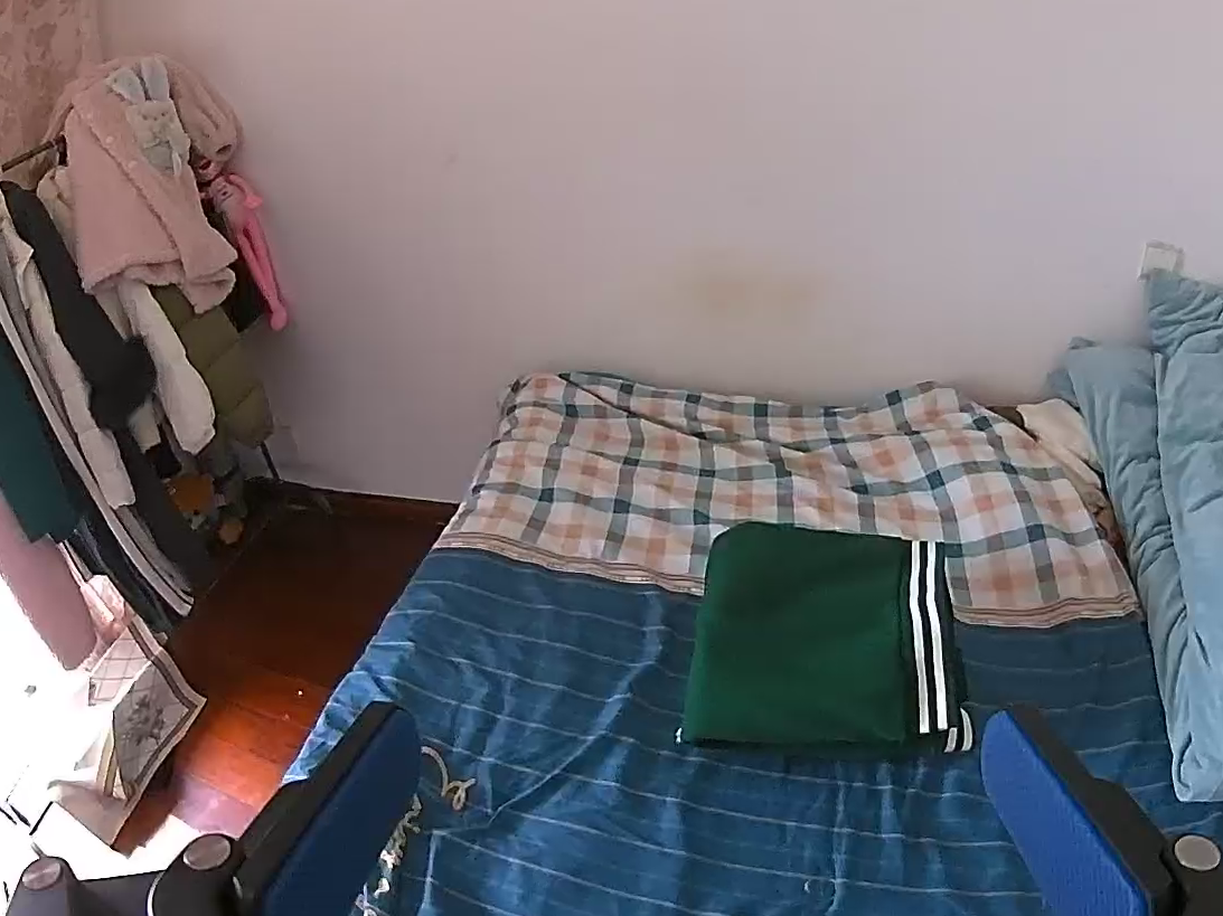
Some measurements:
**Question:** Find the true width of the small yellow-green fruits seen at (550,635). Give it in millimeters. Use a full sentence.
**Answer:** This photo doesn't show any small yellow-green fruits.

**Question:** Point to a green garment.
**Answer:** (810,641)

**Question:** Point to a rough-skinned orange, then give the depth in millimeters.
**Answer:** I don't see the rough-skinned orange anywhere in the frame.

